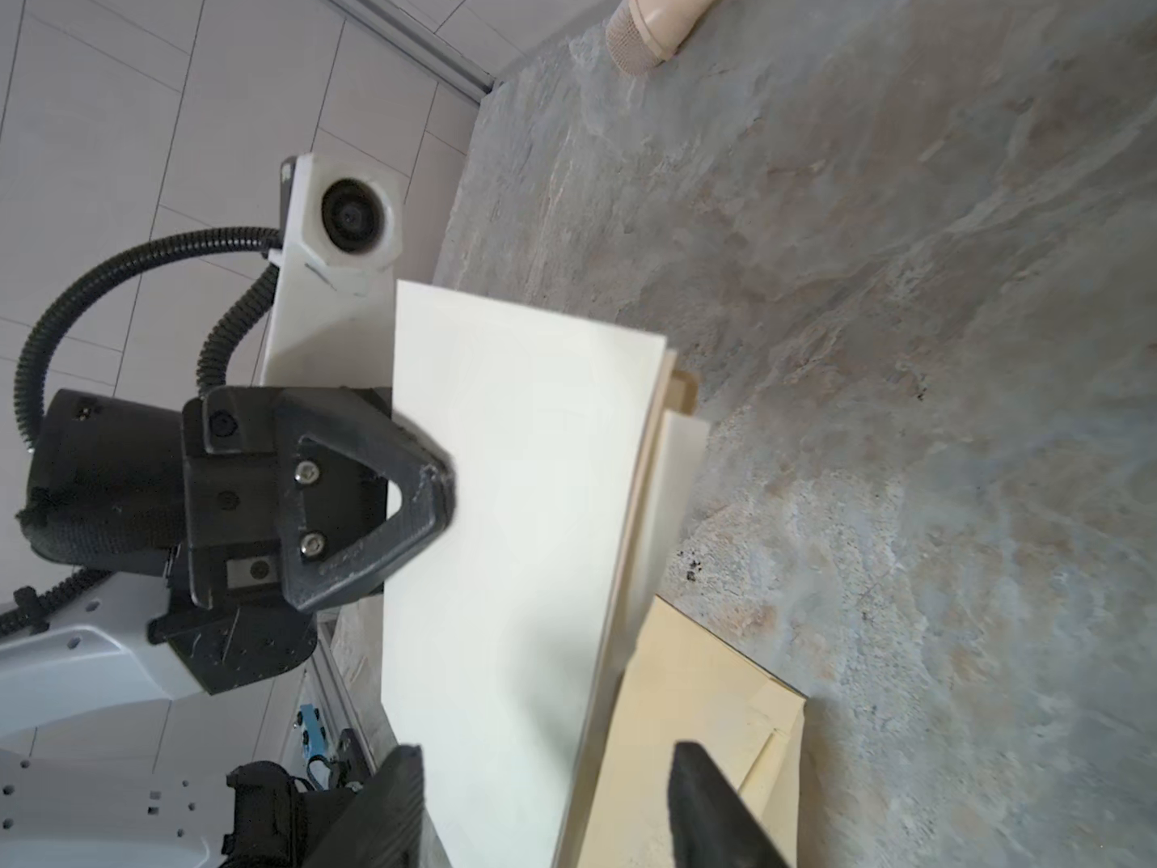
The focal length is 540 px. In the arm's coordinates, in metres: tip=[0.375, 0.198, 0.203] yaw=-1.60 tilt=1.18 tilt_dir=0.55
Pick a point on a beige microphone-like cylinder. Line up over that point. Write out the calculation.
Beige microphone-like cylinder: at (656, 14)
Spot straight below the gripper: (572, 773)
Error right in the picture ~ -0.036 m (as if seen from straight overhead; perspective puts the point's pixel right of the landing spot)
Error up in the picture ~ 0.413 m
Picture right, in the arm's axes = (cos(yaw), sin(yaw)) = (cos(-1.60), sin(-1.60)) = (-0.029, -1.000)
Picture up, in the arm's axes = (-sin(yaw), cos(yaw)) = (1.000, -0.029)
Move = error right * picture right + error up * picture up = -0.036 * (-0.029, -1.000) + 0.413 * (1.000, -0.029) = (0.414, 0.024) m
New position = tip + move = (0.375, 0.198) + (0.414, 0.024) = (0.789, 0.222) m
Distance to move = sqrt(0.414**2 + 0.024**2) = 0.415 m
Lined up already (within 0.02 m)? 0.415 >= 0.02, so no
